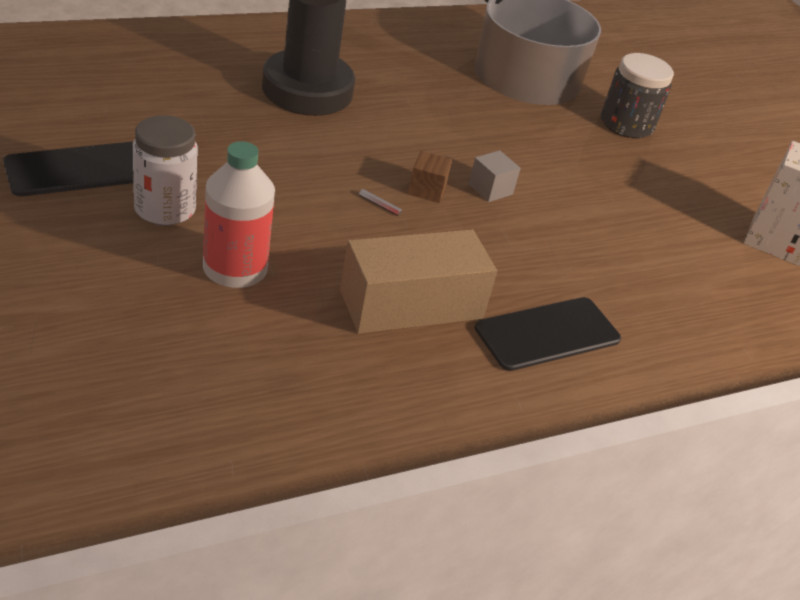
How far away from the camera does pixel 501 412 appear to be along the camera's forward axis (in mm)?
982

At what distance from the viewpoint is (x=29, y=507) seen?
2.682 ft

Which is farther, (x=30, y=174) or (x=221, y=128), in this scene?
(x=221, y=128)

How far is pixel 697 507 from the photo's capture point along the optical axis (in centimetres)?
88.0

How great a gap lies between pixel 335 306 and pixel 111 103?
1.479ft

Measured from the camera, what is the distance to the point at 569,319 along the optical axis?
3.574 feet

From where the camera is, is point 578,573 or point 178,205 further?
point 178,205

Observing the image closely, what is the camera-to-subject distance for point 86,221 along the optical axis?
3.588ft

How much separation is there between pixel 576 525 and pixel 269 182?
1.498 feet

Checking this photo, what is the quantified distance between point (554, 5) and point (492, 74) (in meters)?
0.170

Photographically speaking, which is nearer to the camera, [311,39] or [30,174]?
[30,174]

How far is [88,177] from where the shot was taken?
1.138 metres

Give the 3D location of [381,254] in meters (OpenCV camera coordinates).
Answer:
(-0.019, -0.047, 1.022)

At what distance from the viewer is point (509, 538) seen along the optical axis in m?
0.778

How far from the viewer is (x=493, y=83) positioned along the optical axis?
4.761 feet

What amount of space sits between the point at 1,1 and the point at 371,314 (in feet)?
7.617

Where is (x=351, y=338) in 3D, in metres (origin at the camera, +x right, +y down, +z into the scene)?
(-0.050, 0.040, 1.025)
